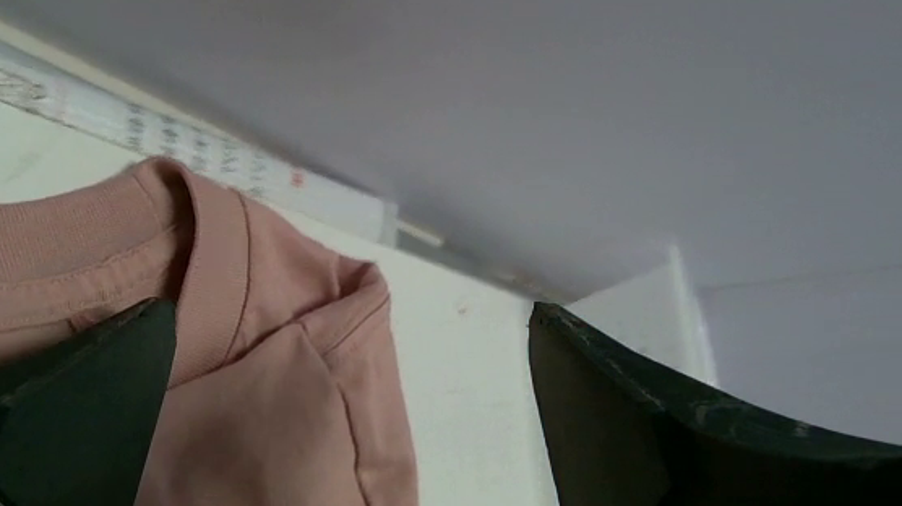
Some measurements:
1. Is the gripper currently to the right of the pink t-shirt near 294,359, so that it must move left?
yep
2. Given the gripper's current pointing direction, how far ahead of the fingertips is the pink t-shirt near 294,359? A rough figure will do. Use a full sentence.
Only counting the approach direction, the pink t-shirt near 294,359 is forward of the fingertip plane by 2 cm.
